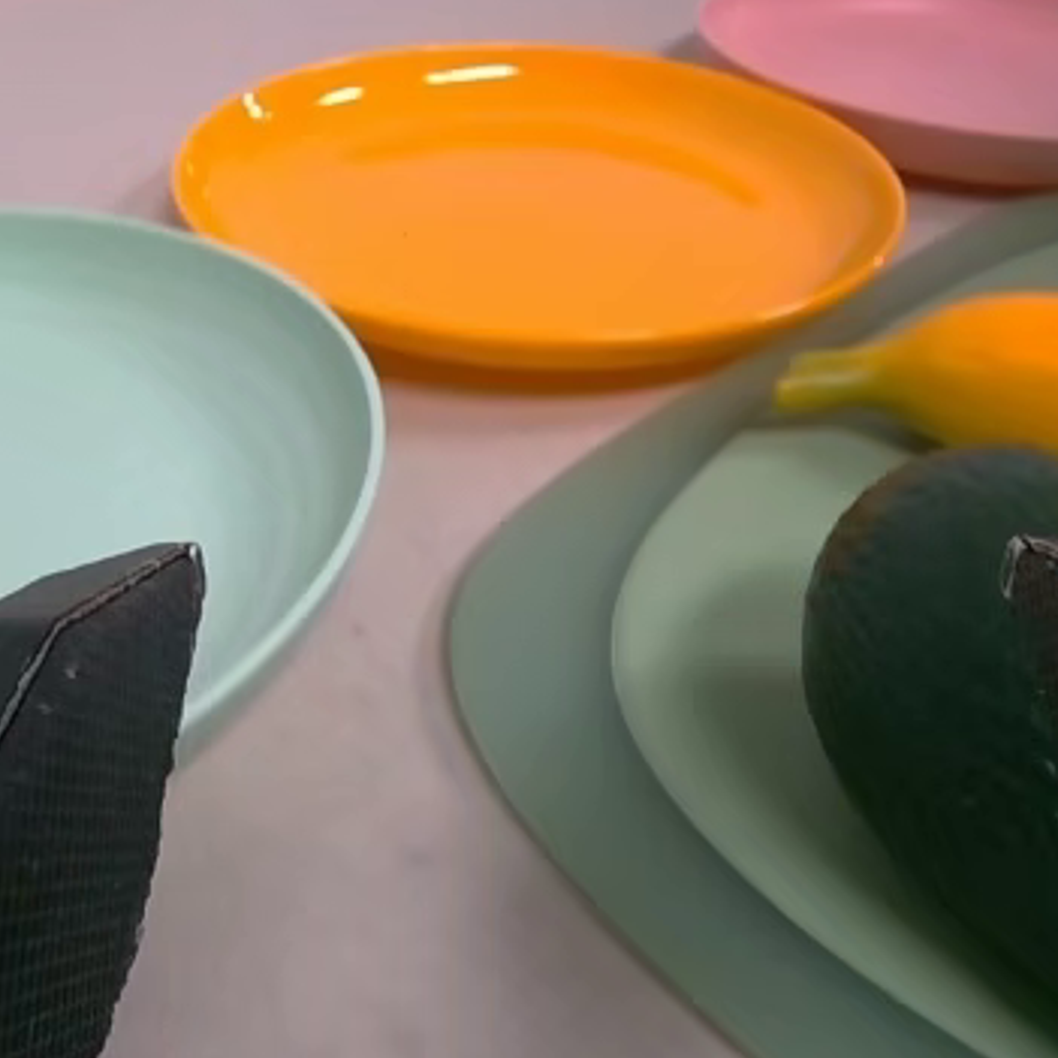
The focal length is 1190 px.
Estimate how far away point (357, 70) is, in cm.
35.5
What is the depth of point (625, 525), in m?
0.220
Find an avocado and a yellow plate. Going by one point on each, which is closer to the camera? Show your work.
Avocado: pixel (917, 676), depth ≈ 13.4 cm
Yellow plate: pixel (658, 245), depth ≈ 30.3 cm
Compare the depths: 13.4 < 30.3
Closer: avocado
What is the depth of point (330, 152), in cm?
33.5
